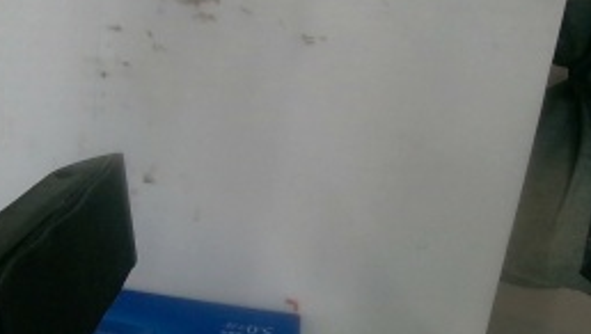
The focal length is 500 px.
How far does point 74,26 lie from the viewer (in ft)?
1.06

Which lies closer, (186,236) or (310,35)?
(310,35)

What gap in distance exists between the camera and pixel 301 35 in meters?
0.32

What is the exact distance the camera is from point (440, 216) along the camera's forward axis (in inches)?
13.72

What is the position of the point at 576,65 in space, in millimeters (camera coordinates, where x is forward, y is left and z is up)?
(490, -284, 103)

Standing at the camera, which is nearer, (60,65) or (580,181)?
(60,65)

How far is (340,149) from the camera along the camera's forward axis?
0.34 metres

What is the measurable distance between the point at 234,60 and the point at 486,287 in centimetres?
24.1

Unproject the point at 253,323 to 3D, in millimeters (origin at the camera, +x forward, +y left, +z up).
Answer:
(348, 29, -107)

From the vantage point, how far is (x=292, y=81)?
328mm

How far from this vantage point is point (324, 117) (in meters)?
0.33

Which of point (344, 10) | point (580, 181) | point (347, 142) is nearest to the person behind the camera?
point (344, 10)

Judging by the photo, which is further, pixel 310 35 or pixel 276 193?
pixel 276 193

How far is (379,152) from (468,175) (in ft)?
0.21

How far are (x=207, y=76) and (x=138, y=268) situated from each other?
0.15 metres

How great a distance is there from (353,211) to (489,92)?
0.12 m

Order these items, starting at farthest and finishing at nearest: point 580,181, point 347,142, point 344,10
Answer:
point 580,181 > point 347,142 > point 344,10

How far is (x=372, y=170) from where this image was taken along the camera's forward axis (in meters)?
0.34

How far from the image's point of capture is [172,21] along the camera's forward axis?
32.0 cm

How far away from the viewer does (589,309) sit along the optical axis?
113.1cm

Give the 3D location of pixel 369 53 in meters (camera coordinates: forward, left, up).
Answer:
(0.322, -0.049, 0.075)

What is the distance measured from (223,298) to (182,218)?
0.07 metres
